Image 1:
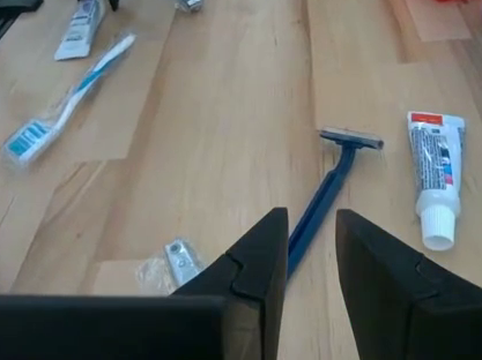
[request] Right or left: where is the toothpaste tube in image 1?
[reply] Right.
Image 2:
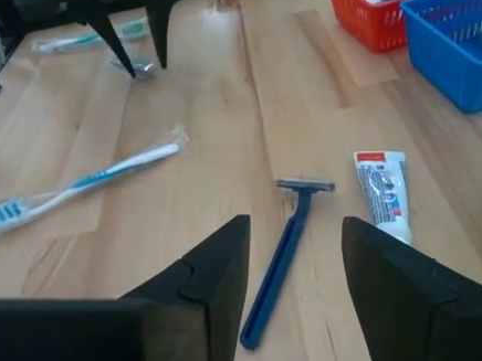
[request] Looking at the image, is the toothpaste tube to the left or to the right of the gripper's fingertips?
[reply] Right.
